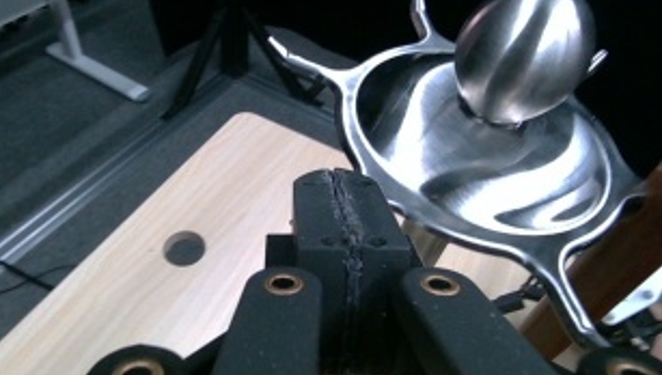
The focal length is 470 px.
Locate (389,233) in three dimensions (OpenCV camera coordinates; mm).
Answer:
(10, 8, 86)

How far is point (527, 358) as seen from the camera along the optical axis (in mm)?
59

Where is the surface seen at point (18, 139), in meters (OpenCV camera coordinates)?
(-1.035, -0.161, 1.458)

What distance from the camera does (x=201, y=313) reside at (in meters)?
0.50

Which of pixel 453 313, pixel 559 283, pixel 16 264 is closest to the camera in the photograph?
pixel 453 313

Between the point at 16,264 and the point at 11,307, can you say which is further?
the point at 16,264

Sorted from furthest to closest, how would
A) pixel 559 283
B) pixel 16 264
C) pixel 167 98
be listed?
1. pixel 167 98
2. pixel 16 264
3. pixel 559 283

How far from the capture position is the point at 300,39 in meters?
1.70

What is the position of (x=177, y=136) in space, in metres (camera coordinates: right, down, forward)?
(-0.528, -0.175, 1.570)

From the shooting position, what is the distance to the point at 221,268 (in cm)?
53.5

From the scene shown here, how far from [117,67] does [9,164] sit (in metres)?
0.57

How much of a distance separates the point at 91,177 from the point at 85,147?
0.14 metres

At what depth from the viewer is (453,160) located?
133mm

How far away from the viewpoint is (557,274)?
4.77 inches

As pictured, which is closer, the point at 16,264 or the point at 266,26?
the point at 16,264

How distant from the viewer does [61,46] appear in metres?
1.75

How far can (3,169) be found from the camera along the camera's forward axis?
4.509 feet

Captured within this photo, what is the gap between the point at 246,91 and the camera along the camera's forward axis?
5.822 ft

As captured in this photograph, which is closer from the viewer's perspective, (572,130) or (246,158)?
(572,130)

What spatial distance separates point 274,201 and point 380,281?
1.751 feet

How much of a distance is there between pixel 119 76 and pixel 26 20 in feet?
2.11

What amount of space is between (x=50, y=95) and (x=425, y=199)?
1.84 meters

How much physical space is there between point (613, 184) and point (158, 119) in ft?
5.39
